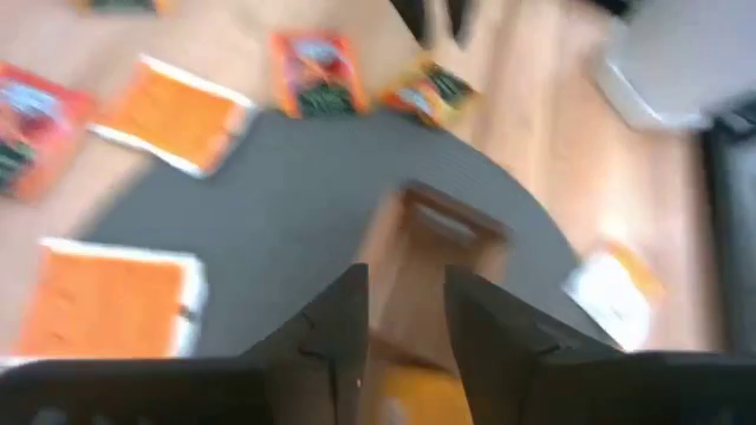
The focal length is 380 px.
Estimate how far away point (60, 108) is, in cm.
23.3
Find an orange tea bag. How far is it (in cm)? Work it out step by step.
Location: (177, 117)
Endpoints: (123, 94), (235, 142)
Apparent span = √((235 − 123)² + (142 − 94)²) = 122 px
True span ≈ 7.7 cm
Distance from the camera = focal length × true span / apparent span = 380 × 7.7 / 122 = 24.0 cm
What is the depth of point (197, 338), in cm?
21.4
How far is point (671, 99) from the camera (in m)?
0.345
